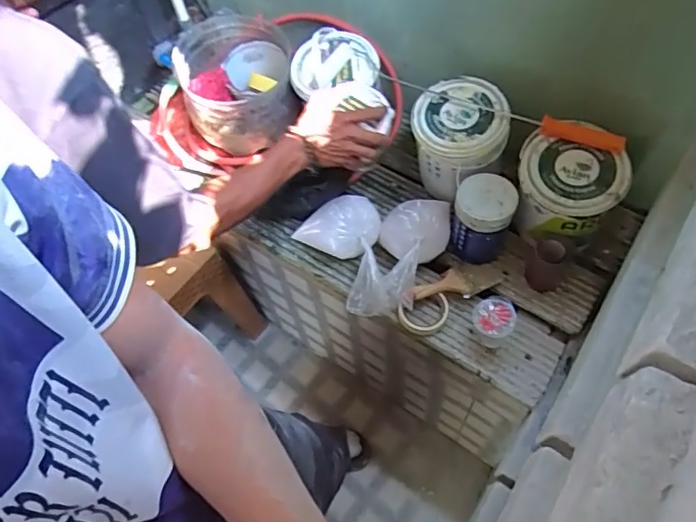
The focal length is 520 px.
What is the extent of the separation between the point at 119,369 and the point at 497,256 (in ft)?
2.705

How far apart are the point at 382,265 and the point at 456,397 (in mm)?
325

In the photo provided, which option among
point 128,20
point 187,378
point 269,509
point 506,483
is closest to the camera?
point 269,509

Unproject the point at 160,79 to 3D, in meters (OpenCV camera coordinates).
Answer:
(-0.458, -0.446, 1.293)

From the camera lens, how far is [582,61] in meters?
1.033

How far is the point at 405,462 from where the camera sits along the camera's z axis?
4.471ft

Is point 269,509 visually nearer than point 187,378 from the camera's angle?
Yes

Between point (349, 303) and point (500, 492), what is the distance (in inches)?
16.37

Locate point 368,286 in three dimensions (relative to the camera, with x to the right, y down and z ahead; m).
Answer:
(0.039, 0.049, 0.992)

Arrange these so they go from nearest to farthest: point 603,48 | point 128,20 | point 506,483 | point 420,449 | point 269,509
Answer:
point 269,509
point 506,483
point 603,48
point 128,20
point 420,449

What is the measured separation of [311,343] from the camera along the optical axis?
57.65 inches

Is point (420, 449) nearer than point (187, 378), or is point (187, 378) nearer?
point (187, 378)

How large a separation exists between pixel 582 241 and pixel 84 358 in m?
0.912

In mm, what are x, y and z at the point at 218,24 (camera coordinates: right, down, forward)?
(-273, -501, 1114)

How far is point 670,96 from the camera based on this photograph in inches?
38.81

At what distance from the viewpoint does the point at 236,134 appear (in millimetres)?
1097

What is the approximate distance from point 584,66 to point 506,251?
40.7 centimetres

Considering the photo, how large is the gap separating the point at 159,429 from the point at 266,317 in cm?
118.2

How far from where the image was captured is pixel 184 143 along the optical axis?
1176 millimetres

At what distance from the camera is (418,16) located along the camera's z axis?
1076 mm

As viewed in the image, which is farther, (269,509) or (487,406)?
(487,406)

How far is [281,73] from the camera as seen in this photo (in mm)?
1069

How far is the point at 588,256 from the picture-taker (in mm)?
1007
